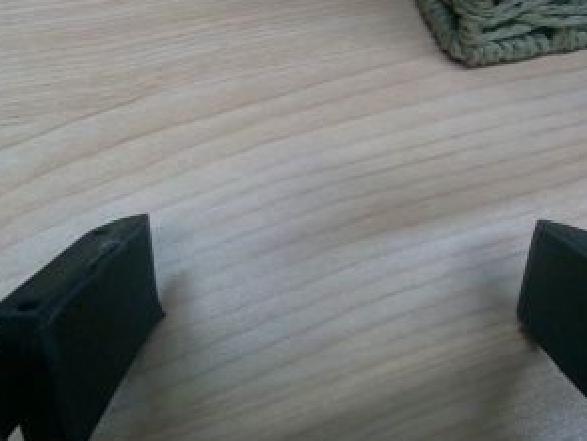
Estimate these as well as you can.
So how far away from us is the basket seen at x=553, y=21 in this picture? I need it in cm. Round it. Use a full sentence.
The basket seen at x=553, y=21 lies at roughly 12 centimetres from the camera.
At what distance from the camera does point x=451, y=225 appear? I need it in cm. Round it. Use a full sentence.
The camera is separated from point x=451, y=225 by 11 centimetres.
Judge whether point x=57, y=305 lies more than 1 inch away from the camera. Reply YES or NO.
YES
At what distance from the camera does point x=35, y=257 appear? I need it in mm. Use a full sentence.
Point x=35, y=257 appears at a camera distance of 106 millimetres.
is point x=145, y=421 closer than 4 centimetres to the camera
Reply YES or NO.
NO
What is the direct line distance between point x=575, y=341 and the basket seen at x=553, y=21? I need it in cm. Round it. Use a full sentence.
Between point x=575, y=341 and the basket seen at x=553, y=21, the distance is 10 centimetres.
